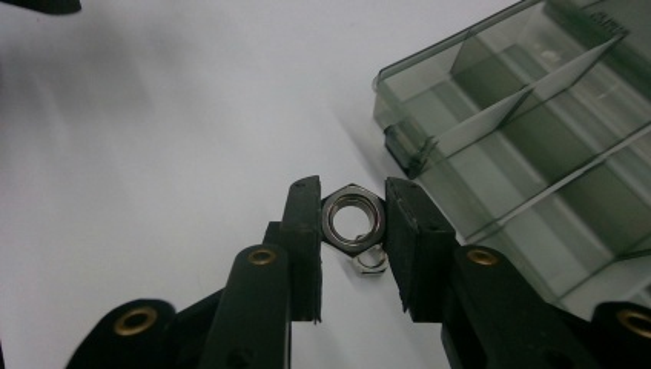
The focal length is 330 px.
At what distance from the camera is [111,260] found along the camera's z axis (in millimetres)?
187

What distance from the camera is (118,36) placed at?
0.252 meters

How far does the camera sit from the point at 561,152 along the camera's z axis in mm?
200

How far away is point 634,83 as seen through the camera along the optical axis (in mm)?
191

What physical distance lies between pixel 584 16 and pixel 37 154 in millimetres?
353

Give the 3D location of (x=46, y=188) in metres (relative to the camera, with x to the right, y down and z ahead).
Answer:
(-0.172, 0.003, 0.205)

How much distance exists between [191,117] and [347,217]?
0.407 feet

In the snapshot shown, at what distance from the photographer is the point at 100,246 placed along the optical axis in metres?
0.190

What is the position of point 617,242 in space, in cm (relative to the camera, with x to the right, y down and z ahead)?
(15.9, 3.2, 18.0)

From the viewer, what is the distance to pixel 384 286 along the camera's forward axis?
0.178m

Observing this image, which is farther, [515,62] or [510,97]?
[515,62]

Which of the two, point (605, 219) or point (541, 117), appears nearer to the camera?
point (605, 219)

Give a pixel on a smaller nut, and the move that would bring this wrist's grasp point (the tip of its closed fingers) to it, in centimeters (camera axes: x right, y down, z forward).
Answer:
[369,262], offset (1.5, 3.5, 6.4)

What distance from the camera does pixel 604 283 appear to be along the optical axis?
0.562 feet

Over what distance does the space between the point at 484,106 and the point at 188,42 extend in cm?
21.4

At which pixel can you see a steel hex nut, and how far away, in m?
[350,216], 0.192 m

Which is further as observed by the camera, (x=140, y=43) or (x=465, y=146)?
(x=140, y=43)

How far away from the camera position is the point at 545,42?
231mm

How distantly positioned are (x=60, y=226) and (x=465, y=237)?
0.767 ft
